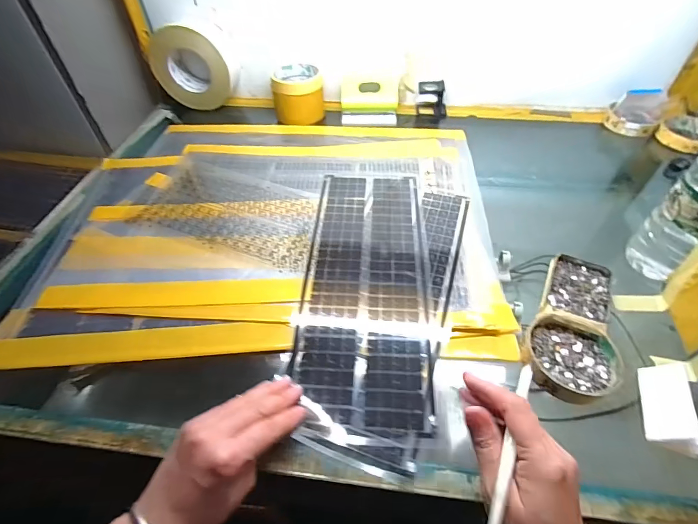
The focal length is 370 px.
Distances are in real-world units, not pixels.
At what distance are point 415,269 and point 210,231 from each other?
0.266 m

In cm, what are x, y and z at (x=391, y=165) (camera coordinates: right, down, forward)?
(6.7, -15.0, 57.4)

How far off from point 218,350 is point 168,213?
221mm

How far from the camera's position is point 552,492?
23.6cm

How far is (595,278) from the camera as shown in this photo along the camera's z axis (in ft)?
1.368

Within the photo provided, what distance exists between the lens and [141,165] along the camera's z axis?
583 mm

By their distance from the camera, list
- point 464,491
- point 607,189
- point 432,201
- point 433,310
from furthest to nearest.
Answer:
point 607,189, point 432,201, point 433,310, point 464,491

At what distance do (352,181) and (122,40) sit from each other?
25.50 inches

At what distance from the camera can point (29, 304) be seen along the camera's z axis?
40.9 centimetres

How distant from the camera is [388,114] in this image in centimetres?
66.9

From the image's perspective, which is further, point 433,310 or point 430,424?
point 433,310

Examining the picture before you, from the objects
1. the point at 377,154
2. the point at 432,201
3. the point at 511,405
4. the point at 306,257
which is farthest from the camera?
the point at 377,154

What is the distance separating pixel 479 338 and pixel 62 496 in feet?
2.601

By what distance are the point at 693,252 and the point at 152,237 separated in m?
0.607

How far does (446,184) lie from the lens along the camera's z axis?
1.776 ft

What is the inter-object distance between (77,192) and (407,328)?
1.732 ft

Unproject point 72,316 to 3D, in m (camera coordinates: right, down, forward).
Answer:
(-0.300, 0.060, 0.398)

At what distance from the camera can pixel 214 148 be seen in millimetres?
620

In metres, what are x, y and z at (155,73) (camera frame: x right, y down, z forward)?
(-0.356, -0.347, 0.678)

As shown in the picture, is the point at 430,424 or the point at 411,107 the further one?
the point at 411,107

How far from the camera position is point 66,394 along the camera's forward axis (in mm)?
538

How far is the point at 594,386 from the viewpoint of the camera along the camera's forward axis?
1.088ft

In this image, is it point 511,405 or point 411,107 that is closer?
point 511,405
